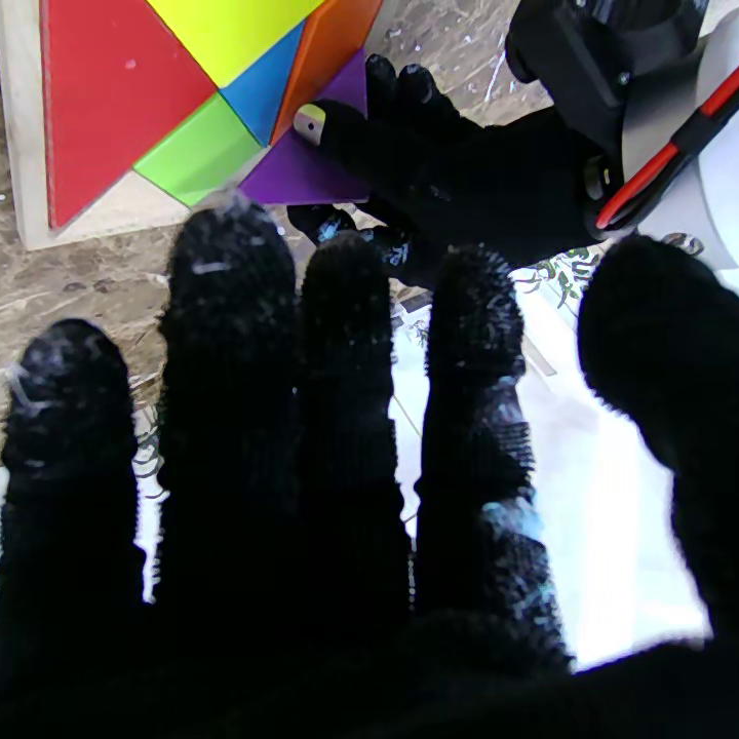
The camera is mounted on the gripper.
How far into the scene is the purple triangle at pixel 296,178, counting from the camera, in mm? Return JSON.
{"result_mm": 239}

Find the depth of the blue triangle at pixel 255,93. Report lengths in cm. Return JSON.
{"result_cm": 24.2}

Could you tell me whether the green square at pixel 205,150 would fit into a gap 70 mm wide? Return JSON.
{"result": true}

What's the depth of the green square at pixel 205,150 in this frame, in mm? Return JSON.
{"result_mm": 257}

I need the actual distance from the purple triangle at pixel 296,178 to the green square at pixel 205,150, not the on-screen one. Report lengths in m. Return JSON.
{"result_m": 0.049}

